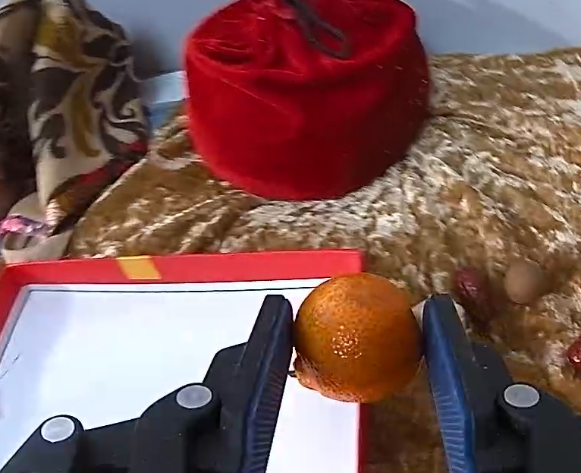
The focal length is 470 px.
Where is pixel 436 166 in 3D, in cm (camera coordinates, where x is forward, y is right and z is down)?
(26.8, 8.7, -4.1)

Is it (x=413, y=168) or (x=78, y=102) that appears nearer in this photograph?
(x=413, y=168)

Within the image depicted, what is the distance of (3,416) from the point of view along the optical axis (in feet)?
0.798

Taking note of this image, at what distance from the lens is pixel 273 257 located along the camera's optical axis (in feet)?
0.788

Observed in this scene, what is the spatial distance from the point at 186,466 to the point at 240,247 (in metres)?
0.224

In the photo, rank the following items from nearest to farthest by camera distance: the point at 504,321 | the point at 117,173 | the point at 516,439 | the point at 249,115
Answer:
the point at 516,439 < the point at 504,321 < the point at 249,115 < the point at 117,173

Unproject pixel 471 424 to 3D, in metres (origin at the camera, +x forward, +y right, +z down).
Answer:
(0.068, 0.028, 0.031)

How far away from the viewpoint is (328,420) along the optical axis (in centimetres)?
20.4

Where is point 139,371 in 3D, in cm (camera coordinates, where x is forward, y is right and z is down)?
(24.6, -8.5, 7.6)

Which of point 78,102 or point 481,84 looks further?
point 78,102

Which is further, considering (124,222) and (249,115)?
(124,222)

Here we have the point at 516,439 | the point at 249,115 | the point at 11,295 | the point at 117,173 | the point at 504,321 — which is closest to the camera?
the point at 516,439

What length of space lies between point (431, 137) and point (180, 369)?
0.215 meters

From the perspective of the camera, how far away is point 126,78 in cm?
39.0

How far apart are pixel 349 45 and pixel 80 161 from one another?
0.214 metres

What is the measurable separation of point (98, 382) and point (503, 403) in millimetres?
238

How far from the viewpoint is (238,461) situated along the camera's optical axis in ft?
0.226

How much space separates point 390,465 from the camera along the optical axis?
0.608ft

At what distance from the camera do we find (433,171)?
27.1cm

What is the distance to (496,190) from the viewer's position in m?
0.252

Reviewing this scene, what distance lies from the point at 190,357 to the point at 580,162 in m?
0.256

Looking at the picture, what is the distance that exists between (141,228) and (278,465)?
185mm

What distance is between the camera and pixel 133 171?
0.327m
